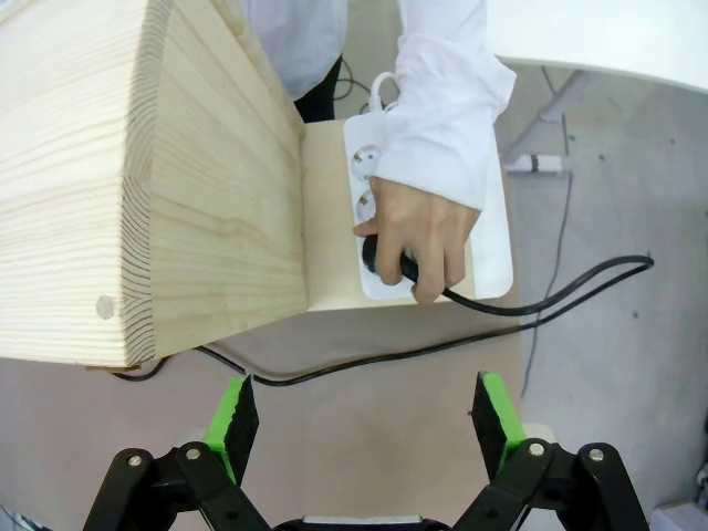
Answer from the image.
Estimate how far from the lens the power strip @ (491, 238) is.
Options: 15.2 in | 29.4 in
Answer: 15.2 in
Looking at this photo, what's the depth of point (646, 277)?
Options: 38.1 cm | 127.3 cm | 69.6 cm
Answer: 127.3 cm
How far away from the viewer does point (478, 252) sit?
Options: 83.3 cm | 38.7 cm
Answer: 38.7 cm
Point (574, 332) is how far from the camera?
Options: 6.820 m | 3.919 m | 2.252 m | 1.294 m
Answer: 1.294 m
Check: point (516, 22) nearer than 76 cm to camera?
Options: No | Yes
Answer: Yes
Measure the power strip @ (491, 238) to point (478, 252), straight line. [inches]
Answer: 0.8 in
